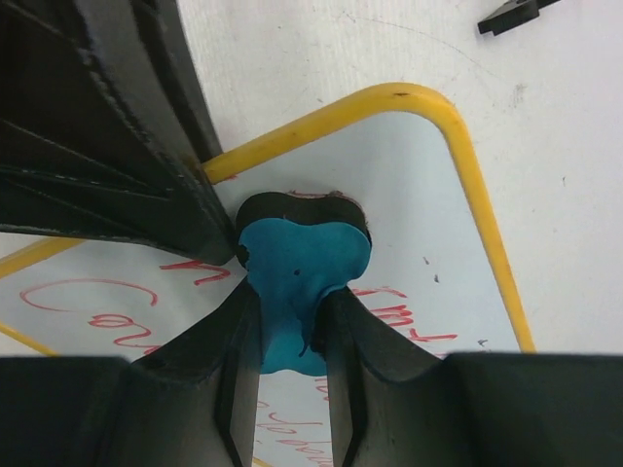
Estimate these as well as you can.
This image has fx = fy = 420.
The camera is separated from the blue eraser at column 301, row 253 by 11.6 centimeters.
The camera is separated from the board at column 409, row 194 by 12.3 centimeters.
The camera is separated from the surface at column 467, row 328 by 16.9 centimeters.
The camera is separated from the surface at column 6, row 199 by 10.7 centimeters.
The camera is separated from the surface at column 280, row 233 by 11.2 centimeters.
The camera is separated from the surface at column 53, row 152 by 10.0 centimeters.
